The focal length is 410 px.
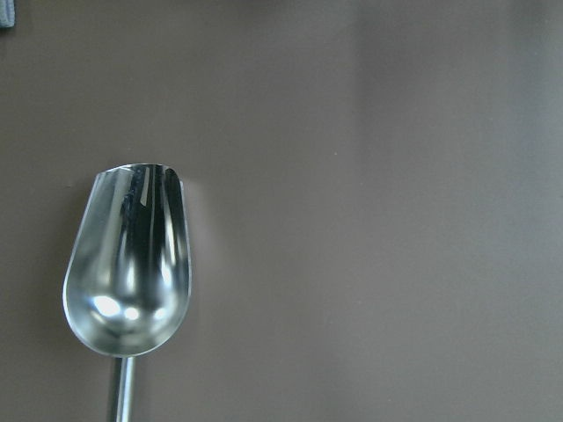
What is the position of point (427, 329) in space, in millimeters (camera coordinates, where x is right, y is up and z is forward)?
(114, -95, 322)

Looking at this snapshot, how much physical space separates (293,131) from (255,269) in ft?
0.38

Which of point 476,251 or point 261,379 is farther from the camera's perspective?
point 261,379

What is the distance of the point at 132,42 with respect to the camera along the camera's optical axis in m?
0.33

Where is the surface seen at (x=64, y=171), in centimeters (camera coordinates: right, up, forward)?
(-18.2, 3.2, 33.9)

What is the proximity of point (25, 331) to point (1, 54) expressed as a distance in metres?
0.24

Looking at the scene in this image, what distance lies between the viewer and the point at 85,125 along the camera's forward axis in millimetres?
336

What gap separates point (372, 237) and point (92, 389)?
270 mm

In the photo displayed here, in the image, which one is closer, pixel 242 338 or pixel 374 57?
pixel 374 57

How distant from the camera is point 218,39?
0.32m

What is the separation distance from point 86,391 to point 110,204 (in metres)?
0.17

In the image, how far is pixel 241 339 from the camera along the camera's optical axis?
335mm

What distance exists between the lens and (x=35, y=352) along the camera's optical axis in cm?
35.1

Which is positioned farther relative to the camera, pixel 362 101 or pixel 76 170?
pixel 76 170

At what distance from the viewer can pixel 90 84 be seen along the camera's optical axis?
13.12 inches

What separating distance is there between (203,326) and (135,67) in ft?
0.72

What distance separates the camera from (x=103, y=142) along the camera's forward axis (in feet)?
1.10

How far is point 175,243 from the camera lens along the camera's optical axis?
1.055 ft

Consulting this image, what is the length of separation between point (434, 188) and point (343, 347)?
145 mm

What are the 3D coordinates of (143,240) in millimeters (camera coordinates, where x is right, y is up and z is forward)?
(-107, -24, 314)

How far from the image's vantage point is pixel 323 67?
0.32 m
